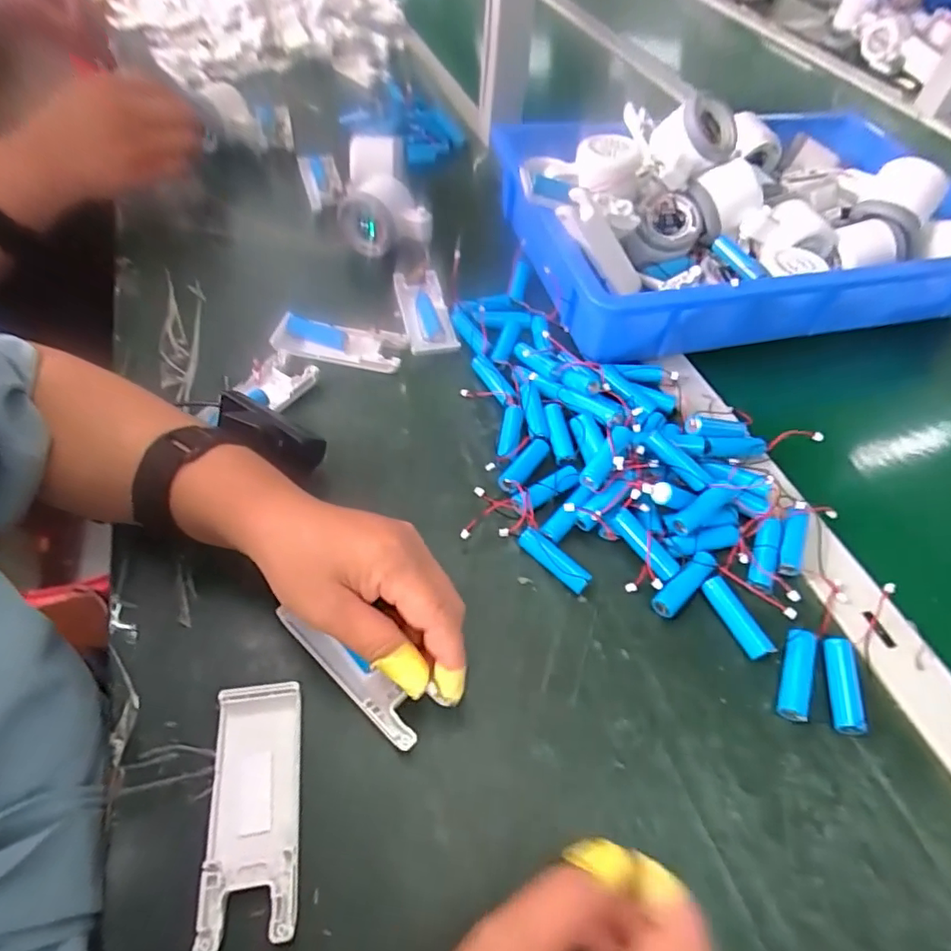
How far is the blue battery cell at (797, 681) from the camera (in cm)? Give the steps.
Opposite edges: (803, 629), (790, 721)
Physical size ≈ 5.3 cm
Apparent size = √((803 - 790)² + (721 - 629)²) = 93 px
Focal length ≈ 570 px
Distance from the camera = focal length × physical size / apparent size = 570 × 5.3 / 93 = 32.5 cm
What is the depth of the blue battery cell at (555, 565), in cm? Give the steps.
Opposite edges: (521, 532), (587, 587)
Physical size ≈ 5.3 cm
Apparent size = √((587 - 521)² + (587 - 532)²) = 86 px
Distance from the camera = focal length × physical size / apparent size = 570 × 5.3 / 86 = 35.1 cm
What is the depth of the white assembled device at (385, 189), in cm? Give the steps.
Opposite edges: (375, 134), (375, 259)
Physical size ≈ 12.4 cm
Apparent size = 259 - 134 = 125 px
Distance from the camera = focal length × physical size / apparent size = 570 × 12.4 / 125 = 56.5 cm
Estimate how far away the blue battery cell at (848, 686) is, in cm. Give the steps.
Opposite edges: (835, 637), (852, 735)
Physical size ≈ 5.6 cm
Apparent size = √((852 - 835)² + (735 - 637)²) = 99 px
Distance from the camera = focal length × physical size / apparent size = 570 × 5.6 / 99 = 32.2 cm
